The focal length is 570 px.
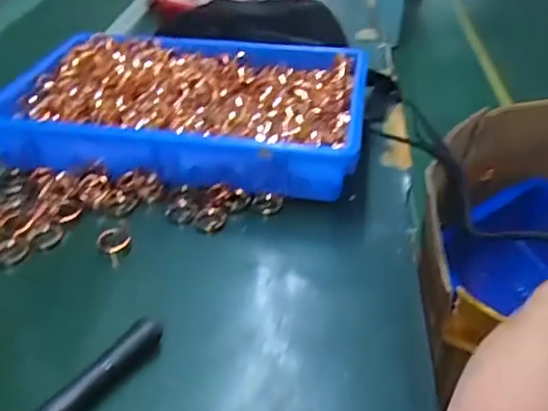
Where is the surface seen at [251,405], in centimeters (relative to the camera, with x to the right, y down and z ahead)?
(-1.4, 12.8, 36.5)

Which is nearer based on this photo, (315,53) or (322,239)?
(322,239)

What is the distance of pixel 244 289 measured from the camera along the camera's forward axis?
450 millimetres

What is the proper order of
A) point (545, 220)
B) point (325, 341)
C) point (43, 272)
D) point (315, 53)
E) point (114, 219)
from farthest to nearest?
point (545, 220) > point (315, 53) > point (114, 219) > point (43, 272) > point (325, 341)

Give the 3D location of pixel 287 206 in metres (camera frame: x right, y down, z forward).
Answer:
(0.013, 0.001, 0.528)

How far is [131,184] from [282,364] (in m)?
0.231

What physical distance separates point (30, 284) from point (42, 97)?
0.242 meters

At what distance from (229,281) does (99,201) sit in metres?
0.157

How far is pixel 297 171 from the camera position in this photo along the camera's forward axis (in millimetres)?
505

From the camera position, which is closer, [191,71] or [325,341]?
[325,341]

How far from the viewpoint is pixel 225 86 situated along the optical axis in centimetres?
66.3

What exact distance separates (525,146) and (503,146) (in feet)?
0.109

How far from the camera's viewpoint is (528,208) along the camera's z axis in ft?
2.784

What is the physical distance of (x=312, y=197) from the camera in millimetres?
528

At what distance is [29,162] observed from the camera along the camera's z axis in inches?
21.80

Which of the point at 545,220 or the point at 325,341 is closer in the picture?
the point at 325,341

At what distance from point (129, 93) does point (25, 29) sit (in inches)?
49.48

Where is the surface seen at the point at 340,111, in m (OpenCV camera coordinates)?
(0.072, -0.102, 0.616)

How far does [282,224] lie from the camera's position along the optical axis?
0.511m

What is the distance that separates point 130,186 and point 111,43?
24.0 centimetres

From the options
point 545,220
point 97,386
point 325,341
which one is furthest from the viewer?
point 545,220

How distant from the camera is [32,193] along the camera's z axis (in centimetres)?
52.5

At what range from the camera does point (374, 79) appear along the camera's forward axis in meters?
0.712
